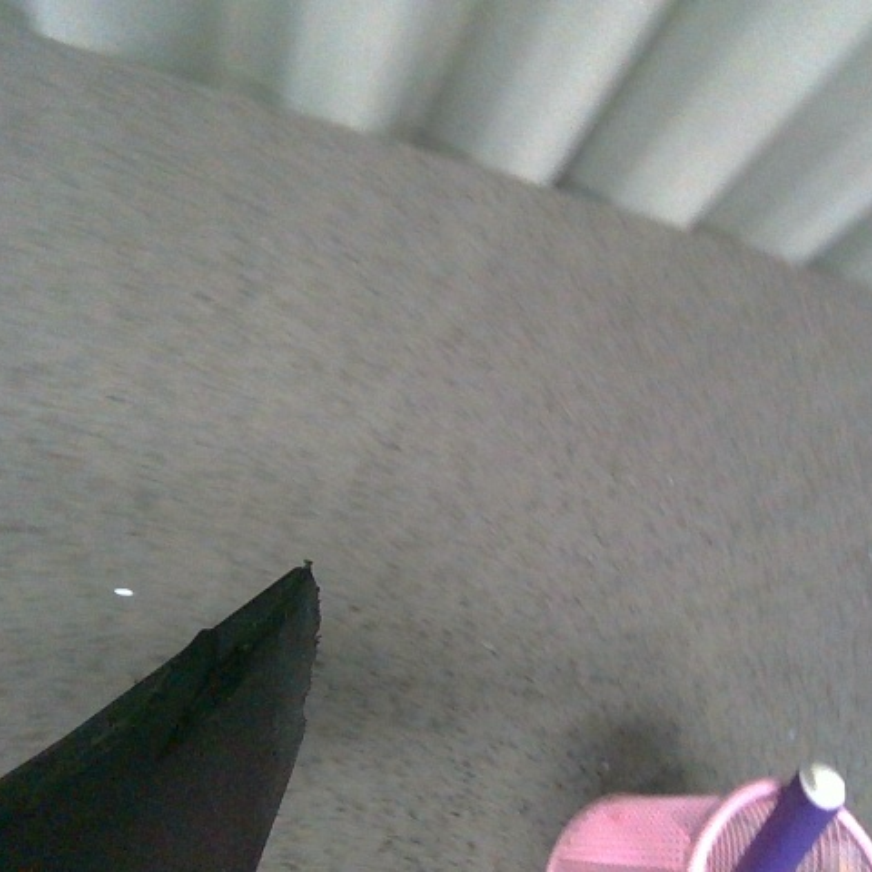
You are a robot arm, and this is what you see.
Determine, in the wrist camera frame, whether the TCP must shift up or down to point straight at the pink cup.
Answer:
down
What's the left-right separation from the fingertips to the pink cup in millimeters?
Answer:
23 mm to the right
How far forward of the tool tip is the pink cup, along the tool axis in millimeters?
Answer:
85 mm
